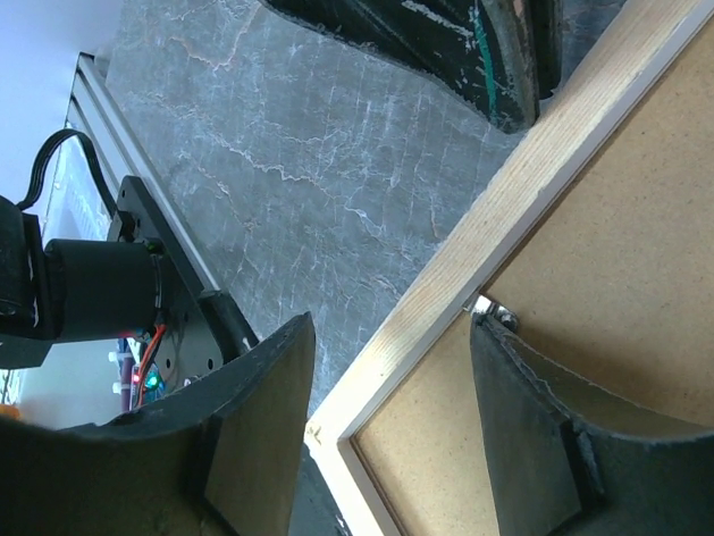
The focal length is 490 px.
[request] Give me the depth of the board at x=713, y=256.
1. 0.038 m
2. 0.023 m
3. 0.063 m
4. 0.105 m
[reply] 4
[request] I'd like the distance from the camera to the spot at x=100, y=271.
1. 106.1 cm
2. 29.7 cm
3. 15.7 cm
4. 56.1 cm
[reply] 2
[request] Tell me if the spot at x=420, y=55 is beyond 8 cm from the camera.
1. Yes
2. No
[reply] 1
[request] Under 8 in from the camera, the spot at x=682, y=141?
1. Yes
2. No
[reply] 1
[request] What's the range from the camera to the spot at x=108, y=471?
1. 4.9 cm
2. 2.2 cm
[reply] 1
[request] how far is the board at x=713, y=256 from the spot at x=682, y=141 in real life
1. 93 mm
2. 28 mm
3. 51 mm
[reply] 2
